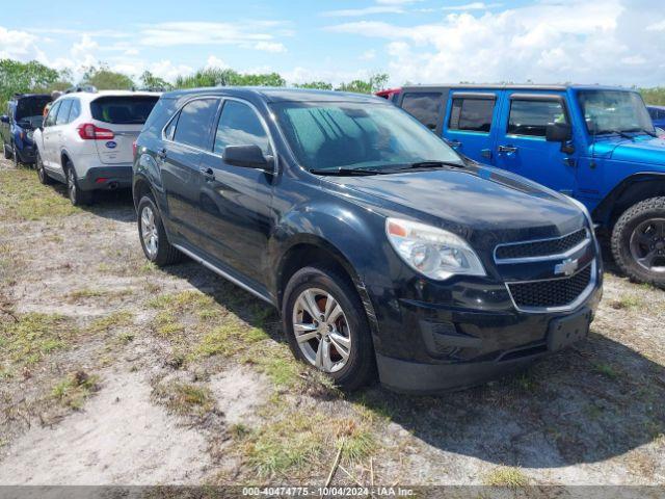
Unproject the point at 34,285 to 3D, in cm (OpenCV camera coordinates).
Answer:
(-280, 34, 532)

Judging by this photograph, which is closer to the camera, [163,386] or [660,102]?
[163,386]

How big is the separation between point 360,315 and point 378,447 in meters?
0.68

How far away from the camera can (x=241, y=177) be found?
3.97 m

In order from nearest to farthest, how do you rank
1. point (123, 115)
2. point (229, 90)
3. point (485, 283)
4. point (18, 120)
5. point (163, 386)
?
1. point (485, 283)
2. point (163, 386)
3. point (229, 90)
4. point (123, 115)
5. point (18, 120)

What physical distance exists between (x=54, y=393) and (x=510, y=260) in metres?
2.73

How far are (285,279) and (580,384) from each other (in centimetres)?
195

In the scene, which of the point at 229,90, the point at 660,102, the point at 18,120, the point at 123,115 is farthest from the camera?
the point at 660,102

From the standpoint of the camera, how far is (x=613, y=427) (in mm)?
3072

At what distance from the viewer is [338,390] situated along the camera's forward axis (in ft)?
10.8

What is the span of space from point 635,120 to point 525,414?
4.43 m

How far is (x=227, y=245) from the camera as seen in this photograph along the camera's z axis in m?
4.22

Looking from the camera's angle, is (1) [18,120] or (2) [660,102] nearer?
(1) [18,120]

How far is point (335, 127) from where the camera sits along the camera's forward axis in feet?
13.0

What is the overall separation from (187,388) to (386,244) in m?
1.53

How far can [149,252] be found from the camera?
234 inches

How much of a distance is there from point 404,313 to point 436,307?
16 centimetres

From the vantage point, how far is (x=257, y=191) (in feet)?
12.4

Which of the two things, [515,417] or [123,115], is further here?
[123,115]

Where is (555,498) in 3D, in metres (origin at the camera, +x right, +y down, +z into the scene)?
(1.01, 1.12, 2.55)

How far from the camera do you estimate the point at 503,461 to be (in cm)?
280

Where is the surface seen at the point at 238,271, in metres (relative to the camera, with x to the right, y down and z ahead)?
(-0.70, 0.17, 4.18)

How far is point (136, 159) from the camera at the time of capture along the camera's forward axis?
18.8 feet
